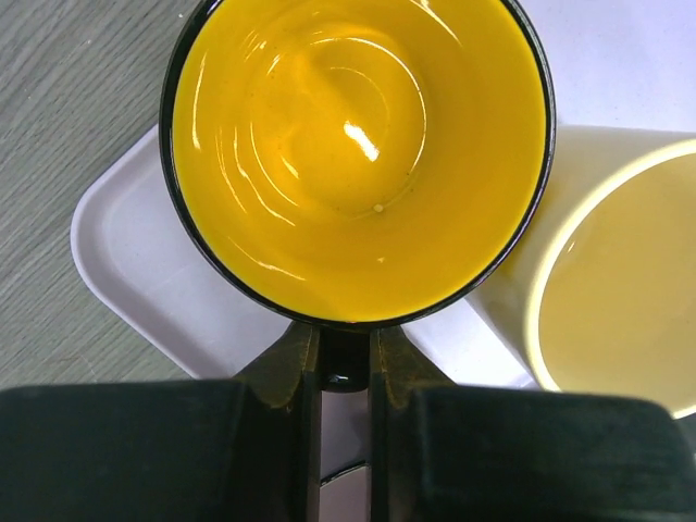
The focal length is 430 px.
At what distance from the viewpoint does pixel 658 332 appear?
5.40 inches

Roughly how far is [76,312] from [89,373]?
0.033 m

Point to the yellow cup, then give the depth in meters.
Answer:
(359, 152), 0.136 meters

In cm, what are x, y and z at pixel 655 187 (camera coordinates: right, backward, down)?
(10.1, -13.8, -2.5)

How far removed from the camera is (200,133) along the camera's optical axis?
99 mm

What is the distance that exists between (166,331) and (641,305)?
0.633ft

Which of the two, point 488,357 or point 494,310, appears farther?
point 488,357

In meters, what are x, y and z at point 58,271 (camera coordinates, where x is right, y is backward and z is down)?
(-0.127, -0.184, 0.004)

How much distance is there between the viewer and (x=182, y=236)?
7.17 inches

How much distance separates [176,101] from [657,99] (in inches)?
7.98

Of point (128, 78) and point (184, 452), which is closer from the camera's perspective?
point (184, 452)

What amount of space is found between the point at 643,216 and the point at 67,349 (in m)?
0.248

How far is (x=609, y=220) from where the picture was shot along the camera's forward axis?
0.169 metres

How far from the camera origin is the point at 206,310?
0.195 meters

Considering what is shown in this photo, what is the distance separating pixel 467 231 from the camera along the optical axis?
0.378 ft

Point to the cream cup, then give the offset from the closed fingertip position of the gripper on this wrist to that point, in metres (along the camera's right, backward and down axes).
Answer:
(609, 315), offset (0.097, -0.003, 0.002)

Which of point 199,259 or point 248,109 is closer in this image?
point 248,109

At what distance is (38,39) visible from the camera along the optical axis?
0.154 metres

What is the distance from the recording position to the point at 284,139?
0.130 m
